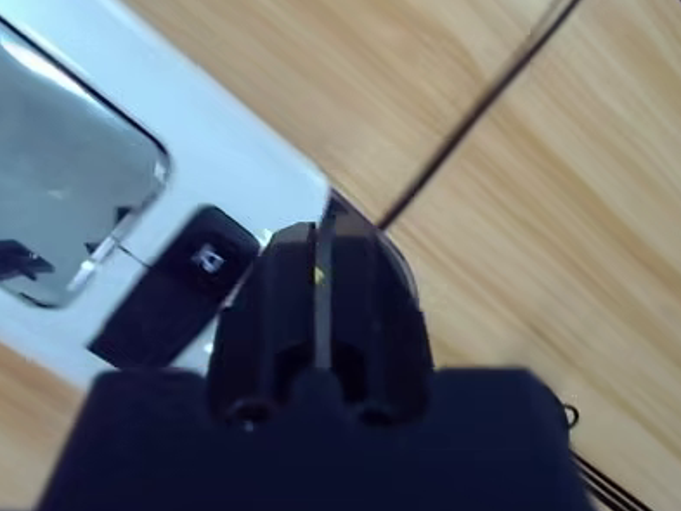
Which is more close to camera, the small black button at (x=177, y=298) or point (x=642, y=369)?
small black button at (x=177, y=298)

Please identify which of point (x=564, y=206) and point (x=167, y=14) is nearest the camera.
point (x=167, y=14)

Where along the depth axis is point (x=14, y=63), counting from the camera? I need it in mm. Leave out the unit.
116

